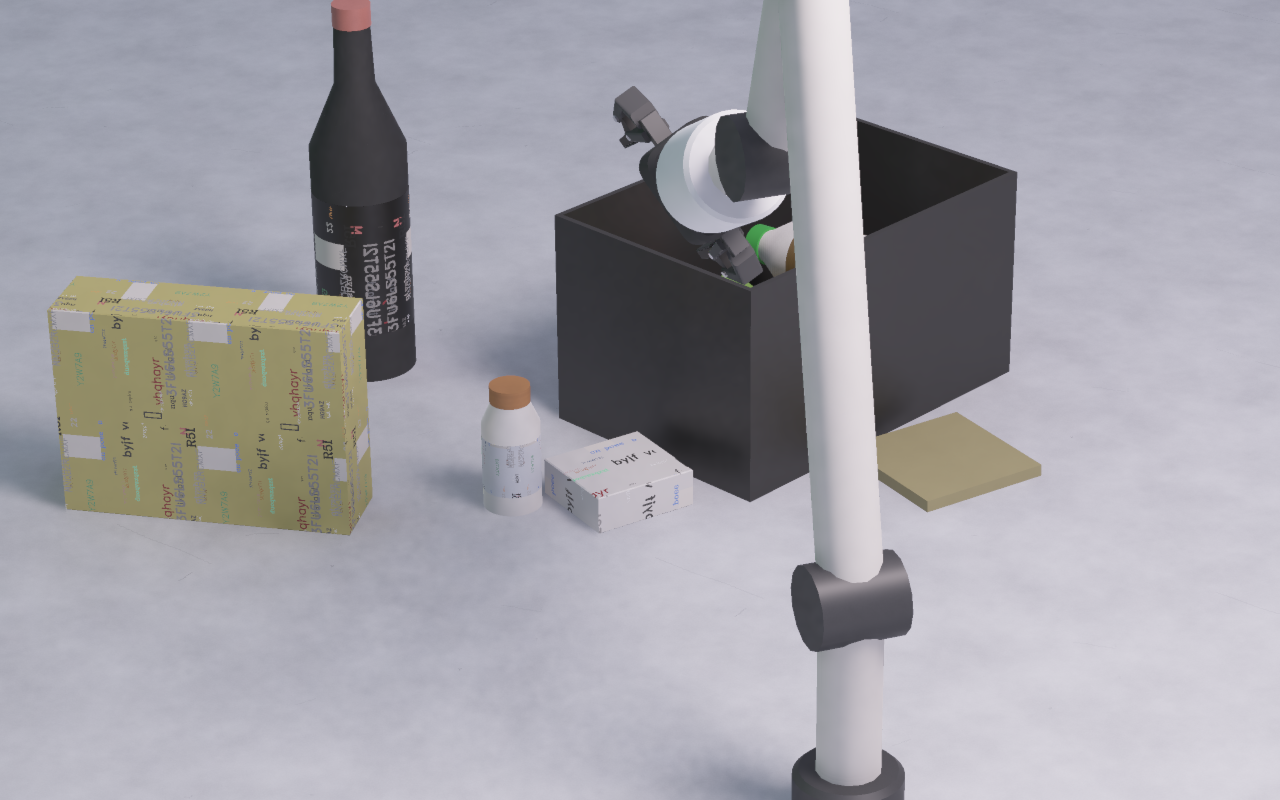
| the bottle at pixel column 363, row 199 distance from lens | 8.8 ft. |
| measured depth of the box at pixel column 618, row 482 | 8.3 ft. |
| measured depth of pixel column 670, row 796 | 7.2 ft. |
| camera-to-tile at pixel column 949, row 462 distance | 8.5 ft. |
| lens-to-pixel column 91, row 798 distance | 7.3 ft. |
| pixel column 159, row 508 depth value | 8.3 ft. |
| range pixel column 126, row 419 to the bottle at pixel column 363, row 199 | 0.9 ft. |
| camera depth of pixel column 126, row 419 | 8.2 ft. |
